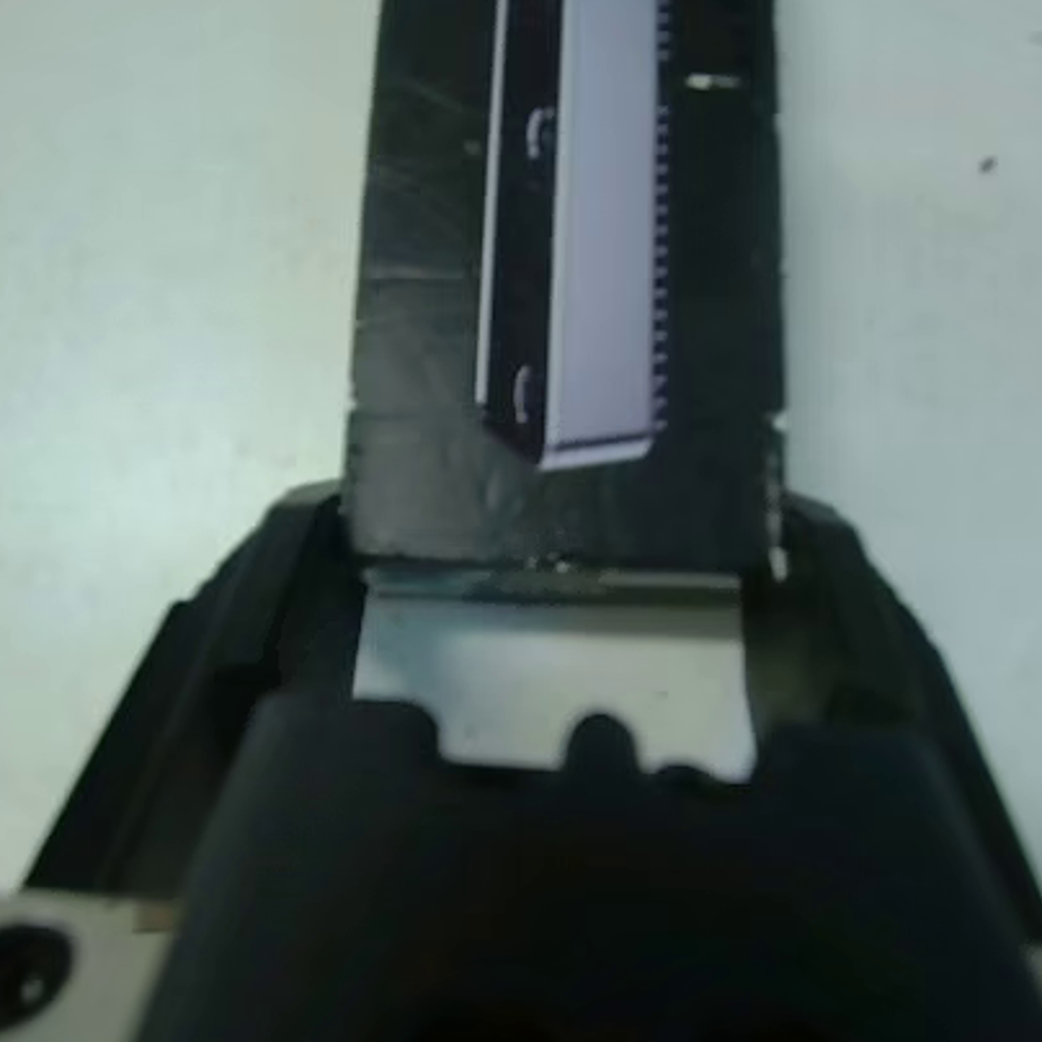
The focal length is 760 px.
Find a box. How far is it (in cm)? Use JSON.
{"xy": [566, 393], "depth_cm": 9.7}
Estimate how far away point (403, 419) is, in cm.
9.7
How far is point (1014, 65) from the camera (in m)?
0.13
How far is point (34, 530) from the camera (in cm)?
12.1
